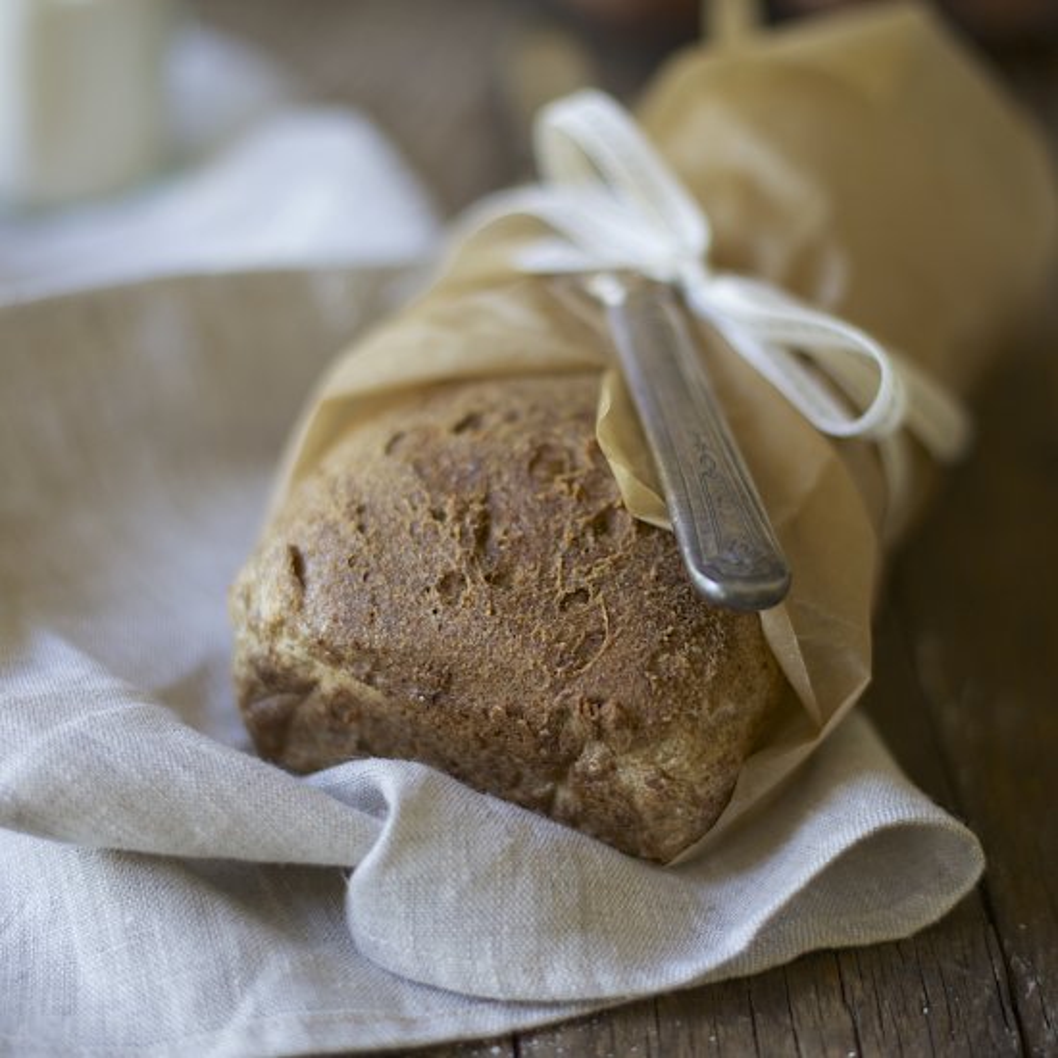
In the real world, the longest dimension of the ribbon loop is about 0.124 meters.
The ribbon loop appears at a camera distance of 0.540 meters.
The loaf of bread measures 0.104 meters across.
The actual distance between the ribbon loop at column 751, row 314 and the silver metal knife at column 693, row 447 is close to 0.069 meters.
